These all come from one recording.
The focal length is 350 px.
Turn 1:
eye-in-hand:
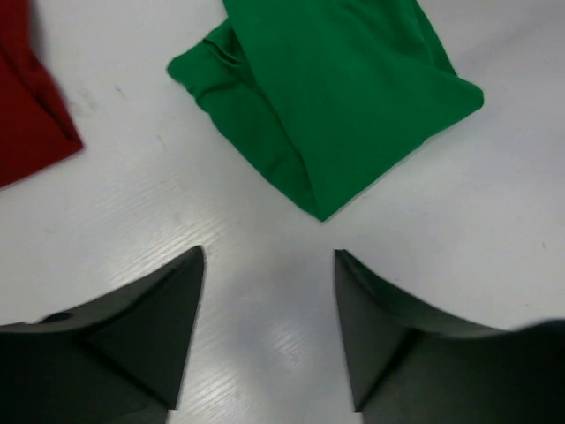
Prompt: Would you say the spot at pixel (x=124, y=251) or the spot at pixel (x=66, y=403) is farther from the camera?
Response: the spot at pixel (x=124, y=251)

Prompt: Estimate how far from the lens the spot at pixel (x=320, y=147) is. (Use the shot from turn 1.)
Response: 0.284 metres

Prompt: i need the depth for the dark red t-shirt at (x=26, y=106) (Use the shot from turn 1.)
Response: 0.259 metres

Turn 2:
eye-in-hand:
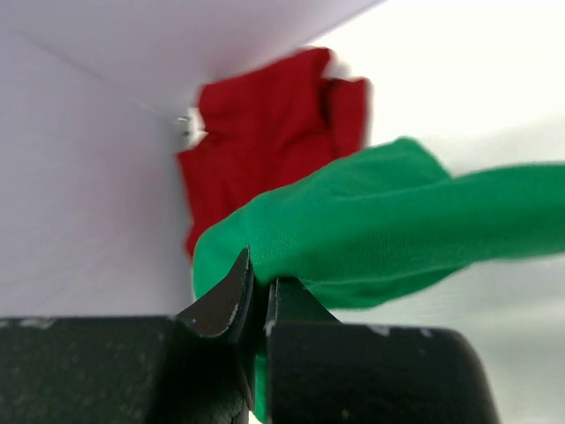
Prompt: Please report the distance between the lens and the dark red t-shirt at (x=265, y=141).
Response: 0.440 metres

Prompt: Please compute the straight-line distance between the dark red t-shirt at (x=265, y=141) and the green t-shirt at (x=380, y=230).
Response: 0.339 metres

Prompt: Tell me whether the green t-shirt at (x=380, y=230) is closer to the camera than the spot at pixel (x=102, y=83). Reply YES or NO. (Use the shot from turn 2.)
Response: YES

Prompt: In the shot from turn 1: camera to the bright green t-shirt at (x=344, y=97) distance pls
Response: 0.287 metres

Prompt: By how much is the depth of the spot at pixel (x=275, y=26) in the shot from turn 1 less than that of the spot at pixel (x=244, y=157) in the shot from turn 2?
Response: 0.176 metres

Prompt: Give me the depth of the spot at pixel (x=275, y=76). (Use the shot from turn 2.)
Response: 0.414 metres

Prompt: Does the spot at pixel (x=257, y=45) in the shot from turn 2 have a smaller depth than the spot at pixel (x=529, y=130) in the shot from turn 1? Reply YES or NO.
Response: NO

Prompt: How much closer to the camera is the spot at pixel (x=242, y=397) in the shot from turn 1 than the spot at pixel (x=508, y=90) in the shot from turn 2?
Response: 0.061 metres

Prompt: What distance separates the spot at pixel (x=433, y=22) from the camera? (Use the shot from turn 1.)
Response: 0.336 metres

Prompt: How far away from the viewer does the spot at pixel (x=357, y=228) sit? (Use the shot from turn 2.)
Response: 0.118 metres

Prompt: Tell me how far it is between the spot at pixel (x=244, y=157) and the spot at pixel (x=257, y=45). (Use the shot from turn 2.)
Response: 0.157 metres

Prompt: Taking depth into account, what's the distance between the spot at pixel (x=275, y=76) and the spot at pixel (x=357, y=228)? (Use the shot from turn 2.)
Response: 0.343 metres

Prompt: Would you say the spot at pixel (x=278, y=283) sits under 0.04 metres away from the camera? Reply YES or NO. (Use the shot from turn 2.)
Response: NO

